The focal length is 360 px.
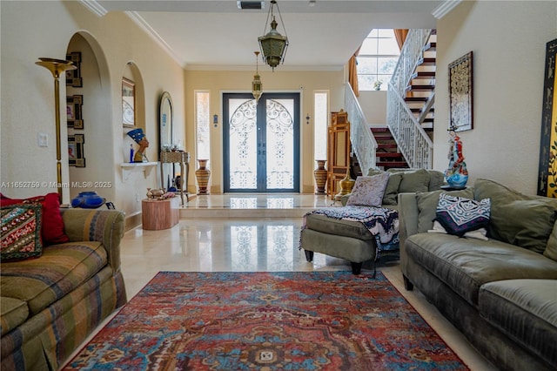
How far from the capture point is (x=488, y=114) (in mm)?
3502

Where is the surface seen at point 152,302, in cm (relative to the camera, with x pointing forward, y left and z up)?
(268, 92, -86)

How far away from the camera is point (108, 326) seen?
2307 millimetres

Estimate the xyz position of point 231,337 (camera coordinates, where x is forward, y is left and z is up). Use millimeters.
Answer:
(2166, 282, -904)

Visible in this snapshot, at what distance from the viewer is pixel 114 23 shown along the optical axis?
184 inches

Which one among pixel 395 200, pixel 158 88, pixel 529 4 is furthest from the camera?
pixel 158 88

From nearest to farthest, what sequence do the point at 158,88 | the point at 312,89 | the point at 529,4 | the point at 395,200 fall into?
the point at 529,4
the point at 395,200
the point at 158,88
the point at 312,89

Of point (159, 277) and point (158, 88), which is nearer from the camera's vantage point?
point (159, 277)

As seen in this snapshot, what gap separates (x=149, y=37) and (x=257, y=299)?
5031 millimetres

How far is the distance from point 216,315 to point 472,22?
378 cm

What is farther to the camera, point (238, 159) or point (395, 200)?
point (238, 159)

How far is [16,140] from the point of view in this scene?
9.73 feet

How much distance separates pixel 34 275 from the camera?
6.00ft

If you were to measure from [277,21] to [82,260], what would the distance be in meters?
4.47

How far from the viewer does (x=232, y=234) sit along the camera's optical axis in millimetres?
5000

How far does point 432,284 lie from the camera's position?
2.40 metres

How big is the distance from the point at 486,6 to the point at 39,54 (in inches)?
165

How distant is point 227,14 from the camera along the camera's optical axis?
204 inches

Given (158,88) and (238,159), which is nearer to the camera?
(158,88)

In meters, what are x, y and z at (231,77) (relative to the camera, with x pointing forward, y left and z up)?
(8.55, 1.09, 2.55)

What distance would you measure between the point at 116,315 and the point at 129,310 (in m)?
0.10

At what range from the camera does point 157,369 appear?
72.8 inches

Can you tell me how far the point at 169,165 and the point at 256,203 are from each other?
1897 millimetres
